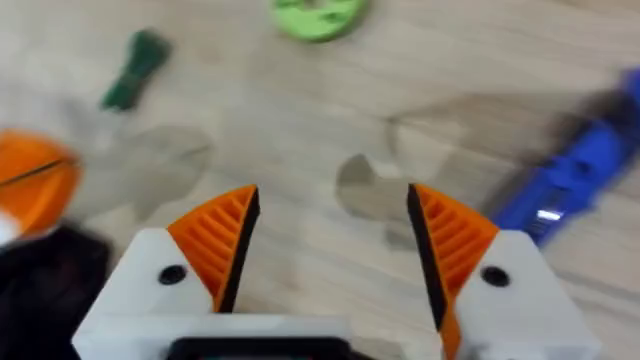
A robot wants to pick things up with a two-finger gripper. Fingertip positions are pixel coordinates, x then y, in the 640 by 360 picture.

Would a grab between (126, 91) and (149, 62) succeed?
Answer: No

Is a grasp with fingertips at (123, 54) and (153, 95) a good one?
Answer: Yes

